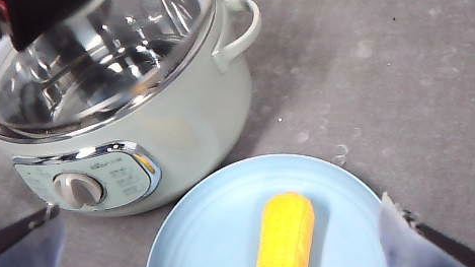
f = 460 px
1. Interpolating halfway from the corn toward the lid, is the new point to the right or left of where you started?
left
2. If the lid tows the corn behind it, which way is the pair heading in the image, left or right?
left
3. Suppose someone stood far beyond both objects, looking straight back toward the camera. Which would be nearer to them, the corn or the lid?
the lid
